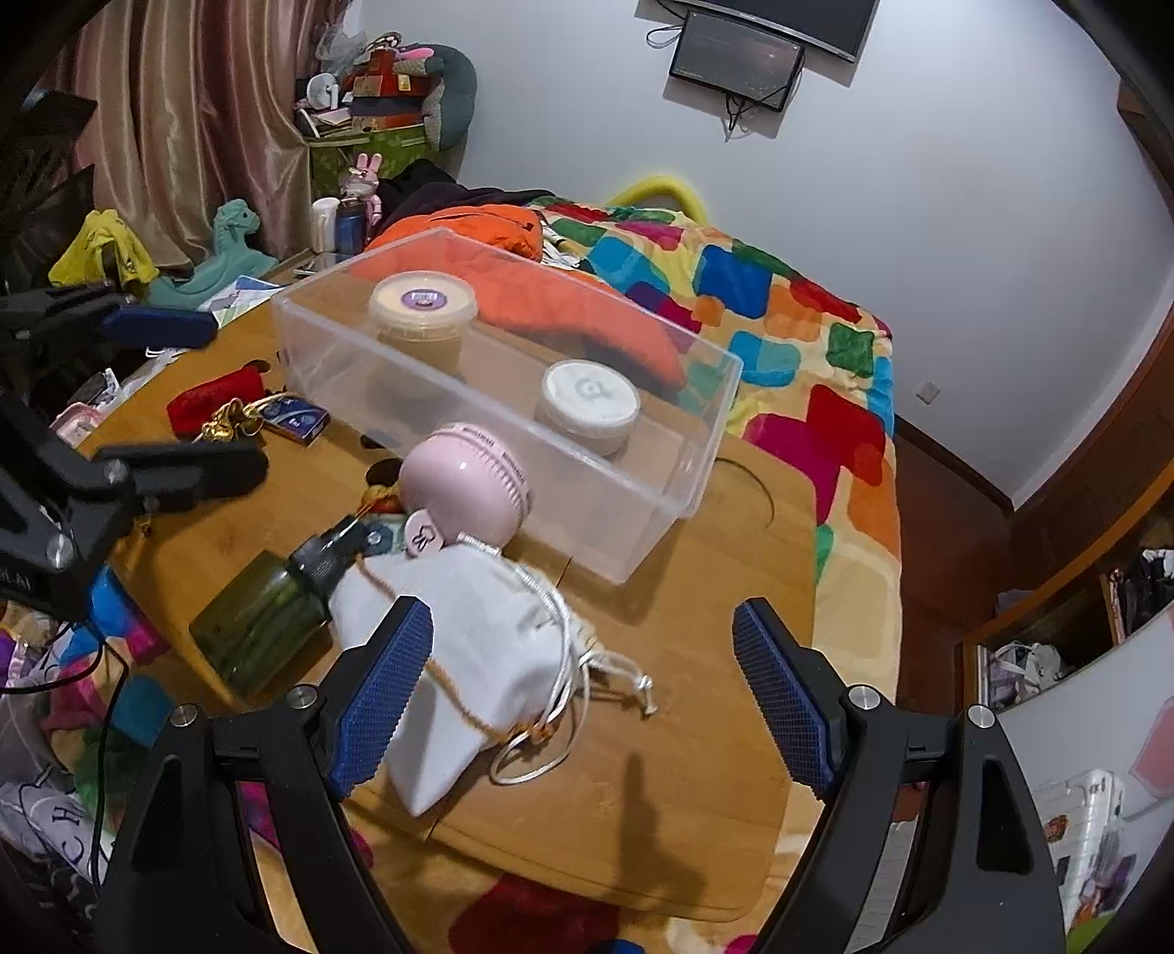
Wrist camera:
farther from camera (the colourful quilt located at 817,379 vs the white bag located at 511,650)	the colourful quilt
distance camera to the green bottle	0.138 m
breadth of the pink case	0.058 m
lens-to-pink case distance	0.184 m
